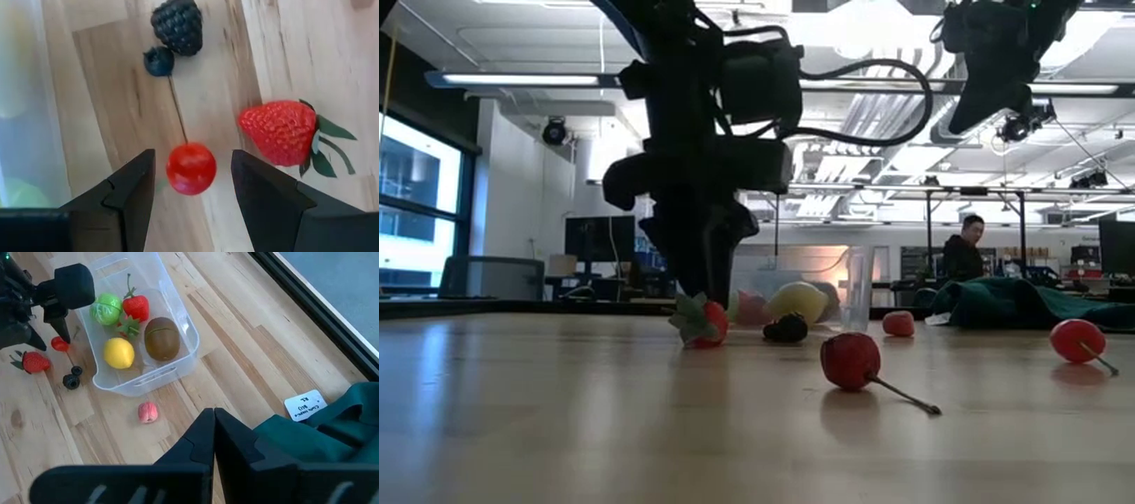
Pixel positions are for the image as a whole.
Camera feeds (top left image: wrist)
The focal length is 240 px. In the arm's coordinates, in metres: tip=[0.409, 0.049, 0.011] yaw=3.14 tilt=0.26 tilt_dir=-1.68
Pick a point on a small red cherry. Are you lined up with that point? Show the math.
Small red cherry: pixel (190, 168)
Where the gripper would land: (198, 161)
Gap right in the image ≈ -0.004 m
Gap up in the image ≈ -0.003 m
Image right, in the arm's axes = (cos(yaw), sin(yaw)) = (cos(3.14), sin(3.14)) = (-1.000, 0.002)
Image up, in the arm's axes = (-sin(yaw), cos(yaw)) = (-0.002, -1.000)
Move = gap right × image right + gap up × image up = -0.004 × (-1.000, 0.002) + (-0.003) × (-0.002, -1.000) = (0.004, 0.003) m
Target = tip + move = (0.409, 0.049) + (0.004, 0.003) = (0.413, 0.052) m
Distance to move = √(0.004² + 0.003²) = 0.005 m
Lined up (within 0.02 m)? 0.005 < 0.02, so yes
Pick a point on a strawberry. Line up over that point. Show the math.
Strawberry: pixel (279, 131)
Where the gripper would land: (198, 161)
Gap right in the image ≈ 0.035 m
Gap up in the image ≈ 0.015 m
Image right, in the arm's axes = (cos(yaw), sin(yaw)) = (cos(3.14), sin(3.14)) = (-1.000, 0.002)
Image up, in the arm's axes = (-sin(yaw), cos(yaw)) = (-0.002, -1.000)
Move = gap right × image right + gap up × image up = 0.035 × (-1.000, 0.002) + 0.015 × (-0.002, -1.000) = (-0.035, -0.015) m
Target = tip + move = (0.409, 0.049) + (-0.035, -0.015) = (0.374, 0.034) m
Distance to move = √((-0.035)² + (-0.015)²) = 0.038 m
Lined up before the move (within 0.02 m)? 0.038 ≥ 0.02, so no
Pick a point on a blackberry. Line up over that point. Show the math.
Blackberry: pixel (177, 13)
Where the gripper would land: (198, 161)
Gap right in the image ≈ -0.009 m
Gap up in the image ≈ 0.065 m
Image right, in the arm's axes = (cos(yaw), sin(yaw)) = (cos(3.14), sin(3.14)) = (-1.000, 0.002)
Image up, in the arm's axes = (-sin(yaw), cos(yaw)) = (-0.002, -1.000)
Move = gap right × image right + gap up × image up = -0.009 × (-1.000, 0.002) + 0.065 × (-0.002, -1.000) = (0.009, -0.065) m
Target = tip + move = (0.409, 0.049) + (0.009, -0.065) = (0.418, -0.016) m
Distance to move = √(0.009² + (-0.065)²) = 0.066 m
Lined up before the move (within 0.02 m)? 0.066 ≥ 0.02, so no
